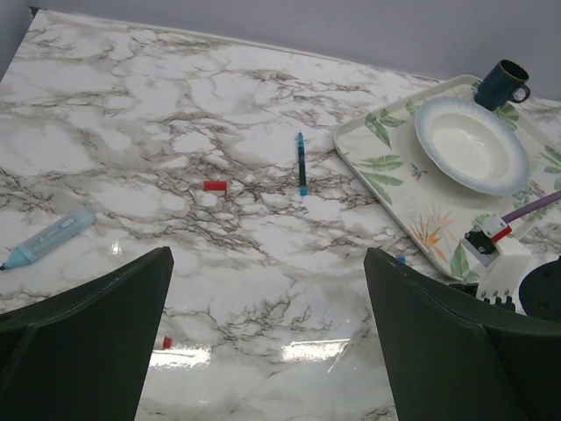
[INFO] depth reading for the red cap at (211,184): 18 inches
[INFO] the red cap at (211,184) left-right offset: 3 inches to the left
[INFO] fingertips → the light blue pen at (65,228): 13 inches
